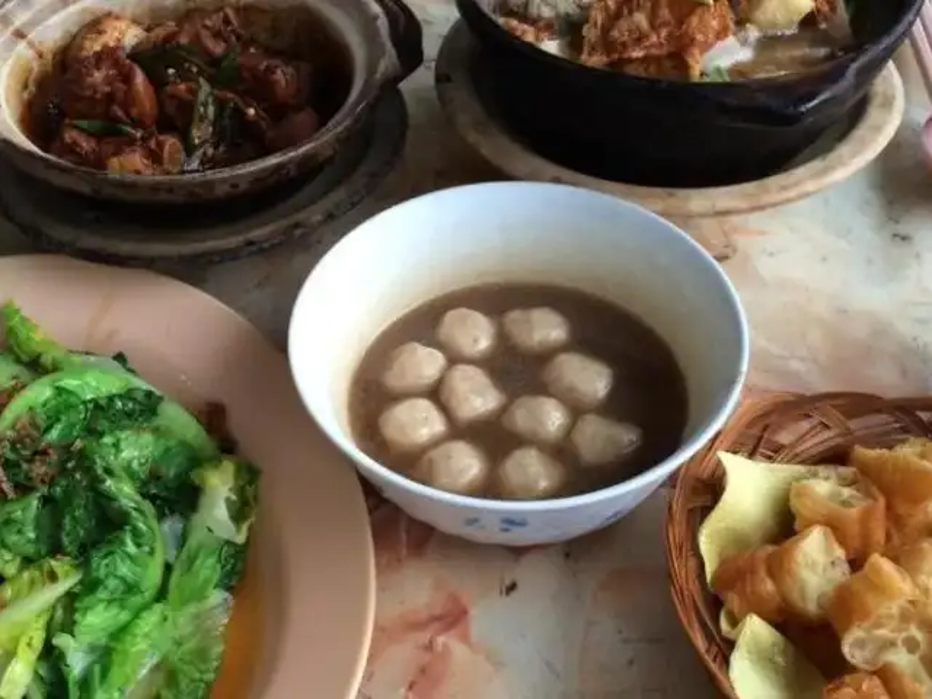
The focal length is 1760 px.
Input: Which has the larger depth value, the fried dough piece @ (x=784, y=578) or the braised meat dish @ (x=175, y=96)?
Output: the braised meat dish
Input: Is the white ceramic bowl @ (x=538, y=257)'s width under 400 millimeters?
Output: yes
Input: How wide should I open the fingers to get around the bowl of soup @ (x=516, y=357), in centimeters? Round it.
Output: 16 centimeters
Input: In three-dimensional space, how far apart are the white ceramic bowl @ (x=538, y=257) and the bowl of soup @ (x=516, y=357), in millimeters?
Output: 44 millimeters
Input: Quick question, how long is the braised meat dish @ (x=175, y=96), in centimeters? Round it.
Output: 12 centimeters
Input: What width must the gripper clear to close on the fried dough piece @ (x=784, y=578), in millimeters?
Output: 25 millimeters
